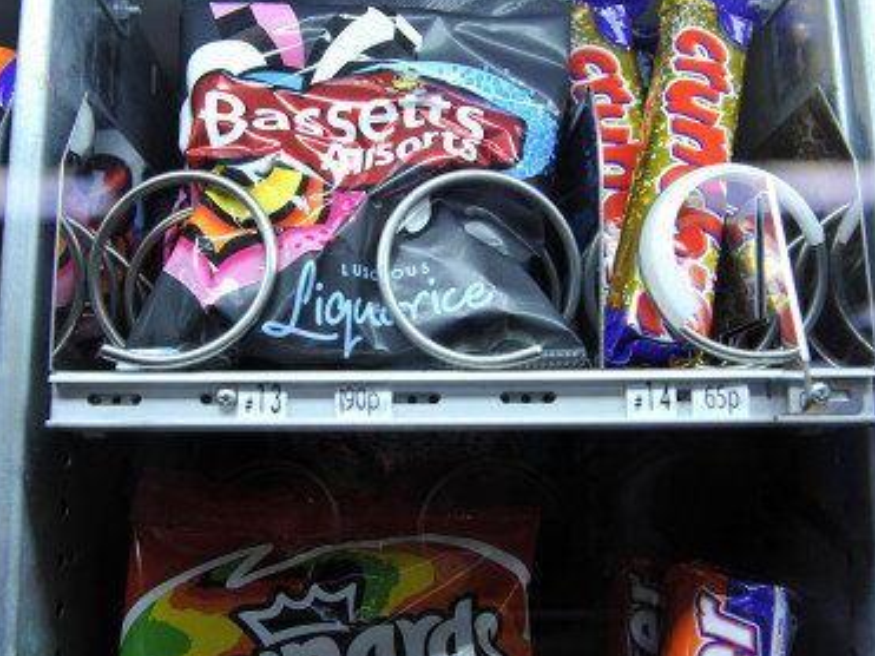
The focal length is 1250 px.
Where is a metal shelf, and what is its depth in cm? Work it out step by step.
Location: (461, 397)
Edge pixels: (50, 411), (871, 397)
Size in pixels = sqrt((871 - 50)**2 + (411 - 397)**2) = 821 px
Physical size ~ 35.0 cm
Distance from the camera = focal length * physical size / size in pixels = 1250 * 35.0 / 821 = 53.3 cm
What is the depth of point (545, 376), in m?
0.532
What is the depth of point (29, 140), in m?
0.569
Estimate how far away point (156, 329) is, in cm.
56.8
